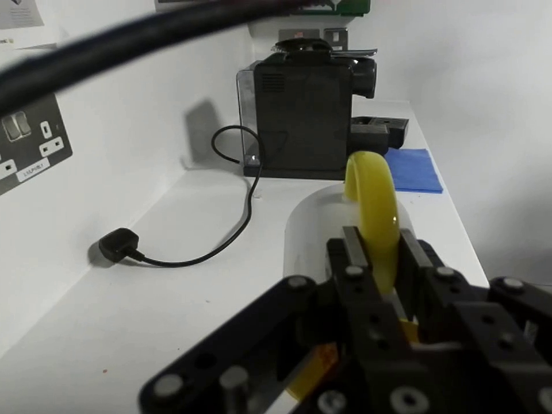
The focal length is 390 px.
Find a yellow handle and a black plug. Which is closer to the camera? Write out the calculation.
Yellow handle: pixel (370, 186), depth ≈ 16.2 cm
Black plug: pixel (119, 242), depth ≈ 57.4 cm
Compare the depths: 16.2 < 57.4
Closer to the camera: yellow handle
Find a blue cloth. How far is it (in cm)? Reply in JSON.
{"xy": [410, 163], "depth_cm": 91.8}
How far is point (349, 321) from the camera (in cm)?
9.5
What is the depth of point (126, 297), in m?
0.526
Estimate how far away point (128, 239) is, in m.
0.584
